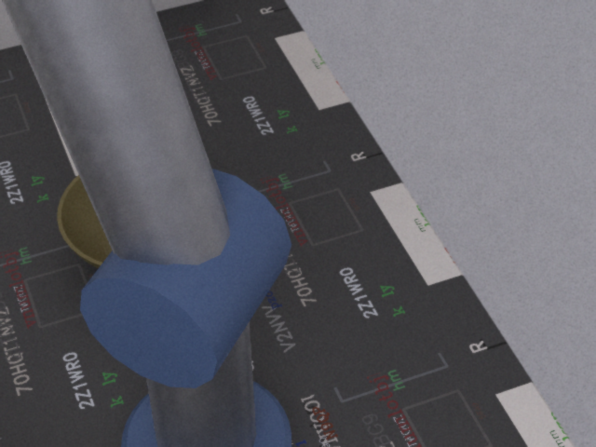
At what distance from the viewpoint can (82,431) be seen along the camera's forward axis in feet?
2.781

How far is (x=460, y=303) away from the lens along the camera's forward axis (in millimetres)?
921

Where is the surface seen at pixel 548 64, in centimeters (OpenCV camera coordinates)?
(51.4, -32.5, 258.6)

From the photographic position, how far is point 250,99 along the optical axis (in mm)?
1080

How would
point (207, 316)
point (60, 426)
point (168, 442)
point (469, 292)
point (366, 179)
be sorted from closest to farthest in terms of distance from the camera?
1. point (207, 316)
2. point (168, 442)
3. point (60, 426)
4. point (469, 292)
5. point (366, 179)

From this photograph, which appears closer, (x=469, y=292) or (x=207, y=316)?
(x=207, y=316)

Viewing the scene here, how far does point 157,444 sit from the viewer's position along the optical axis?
78.4 centimetres

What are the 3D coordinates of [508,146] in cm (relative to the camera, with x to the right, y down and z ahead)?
(40.4, -14.7, 241.8)

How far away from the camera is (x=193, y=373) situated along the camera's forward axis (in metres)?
0.670

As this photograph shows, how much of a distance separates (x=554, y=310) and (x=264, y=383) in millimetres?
1344

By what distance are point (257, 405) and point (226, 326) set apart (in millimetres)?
176

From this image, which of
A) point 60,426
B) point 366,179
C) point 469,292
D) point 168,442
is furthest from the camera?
point 366,179

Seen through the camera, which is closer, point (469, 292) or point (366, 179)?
point (469, 292)

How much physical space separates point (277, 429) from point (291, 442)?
0.126 ft

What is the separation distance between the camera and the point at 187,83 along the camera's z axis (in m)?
1.096

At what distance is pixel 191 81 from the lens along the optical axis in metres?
1.097

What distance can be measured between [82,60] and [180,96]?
61 mm

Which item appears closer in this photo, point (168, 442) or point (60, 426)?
point (168, 442)

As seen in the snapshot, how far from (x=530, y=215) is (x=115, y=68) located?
1794 millimetres

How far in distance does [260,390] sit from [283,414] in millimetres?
24

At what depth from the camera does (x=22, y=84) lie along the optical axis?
1.097 m

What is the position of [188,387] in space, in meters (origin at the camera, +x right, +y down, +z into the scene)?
(-0.059, 0.089, 0.682)

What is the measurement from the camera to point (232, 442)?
2.504 ft
